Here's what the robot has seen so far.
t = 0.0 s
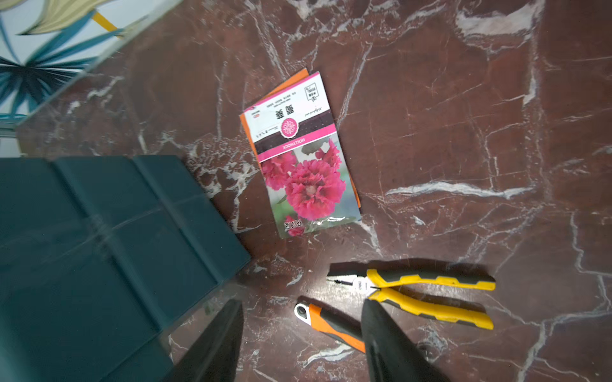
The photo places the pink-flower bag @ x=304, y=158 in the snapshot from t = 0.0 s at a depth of 28cm.
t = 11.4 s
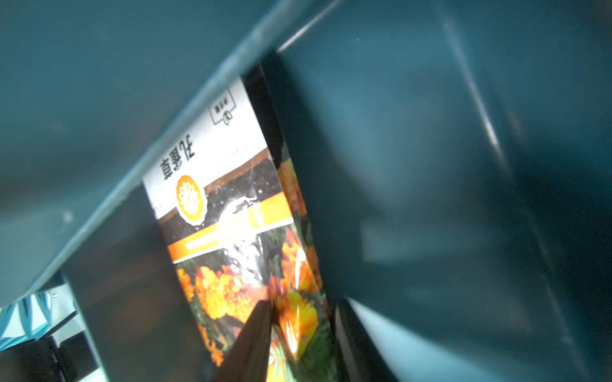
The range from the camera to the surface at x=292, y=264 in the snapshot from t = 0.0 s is 31cm.
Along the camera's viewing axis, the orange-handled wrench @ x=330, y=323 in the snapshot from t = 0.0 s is 29cm out.
